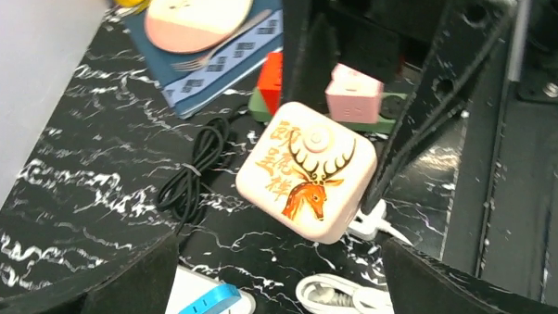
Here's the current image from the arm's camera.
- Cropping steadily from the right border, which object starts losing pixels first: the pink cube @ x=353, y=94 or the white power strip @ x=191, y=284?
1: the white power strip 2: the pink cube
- 2
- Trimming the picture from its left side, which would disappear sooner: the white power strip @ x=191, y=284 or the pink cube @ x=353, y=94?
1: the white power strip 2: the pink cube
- 1
